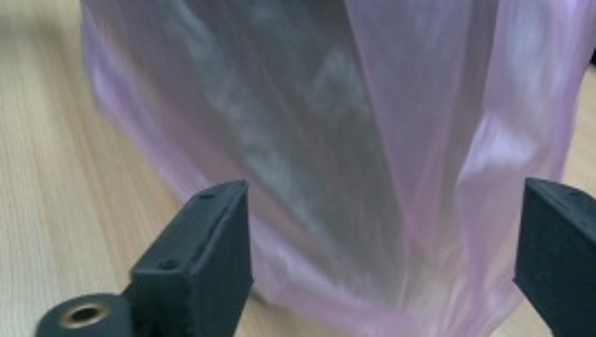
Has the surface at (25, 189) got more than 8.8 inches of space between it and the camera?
yes
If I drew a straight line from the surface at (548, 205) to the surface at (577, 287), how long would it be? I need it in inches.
about 0.7 inches
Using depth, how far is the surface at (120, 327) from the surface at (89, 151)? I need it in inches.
about 12.2 inches
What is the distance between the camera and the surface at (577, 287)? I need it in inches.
about 3.1 inches
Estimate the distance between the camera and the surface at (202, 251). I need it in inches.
about 3.1 inches
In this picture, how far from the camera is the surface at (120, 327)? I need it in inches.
about 2.6 inches
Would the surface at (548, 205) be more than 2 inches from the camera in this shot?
yes
